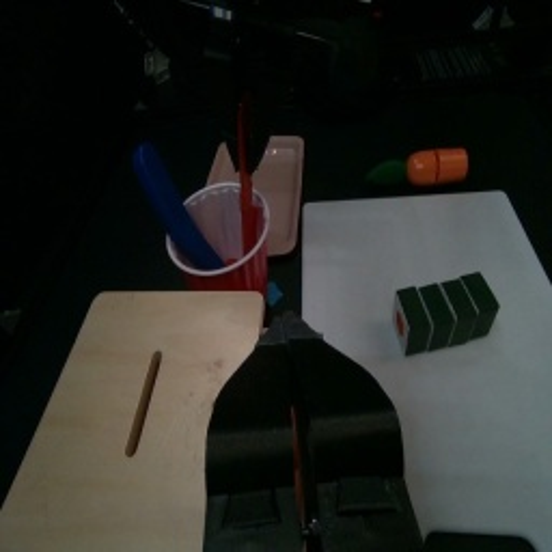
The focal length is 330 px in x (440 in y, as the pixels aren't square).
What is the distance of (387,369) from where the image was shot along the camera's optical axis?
0.334 metres

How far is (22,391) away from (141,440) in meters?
0.274

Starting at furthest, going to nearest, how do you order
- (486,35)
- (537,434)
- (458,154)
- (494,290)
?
1. (486,35)
2. (458,154)
3. (494,290)
4. (537,434)

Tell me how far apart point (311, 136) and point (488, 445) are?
462mm

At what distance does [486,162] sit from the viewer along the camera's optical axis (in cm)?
50.0

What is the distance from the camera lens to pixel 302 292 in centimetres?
40.5

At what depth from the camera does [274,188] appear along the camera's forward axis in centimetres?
53.2

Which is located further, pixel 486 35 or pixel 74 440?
pixel 486 35

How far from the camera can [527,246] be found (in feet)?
1.310

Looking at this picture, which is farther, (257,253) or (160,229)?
(160,229)

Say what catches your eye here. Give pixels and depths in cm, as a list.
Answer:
- dark green sushi roll (449,313): 31.5 cm
- blue knife (162,192): 29.6 cm
- red cup (227,231): 38.0 cm
- wooden box (154,412): 21.3 cm
- pink tray (281,175): 55.1 cm
- white cutting board (421,249): 42.0 cm

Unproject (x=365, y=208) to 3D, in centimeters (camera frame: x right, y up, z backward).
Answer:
(12.6, 7.4, -47.7)

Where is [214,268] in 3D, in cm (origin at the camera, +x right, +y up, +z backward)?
(-6.5, 0.7, -34.5)

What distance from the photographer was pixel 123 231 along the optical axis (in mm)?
525

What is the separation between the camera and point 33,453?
207 millimetres

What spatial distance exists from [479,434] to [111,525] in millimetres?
289

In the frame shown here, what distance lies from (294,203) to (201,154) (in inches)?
9.21

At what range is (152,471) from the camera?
0.633 feet
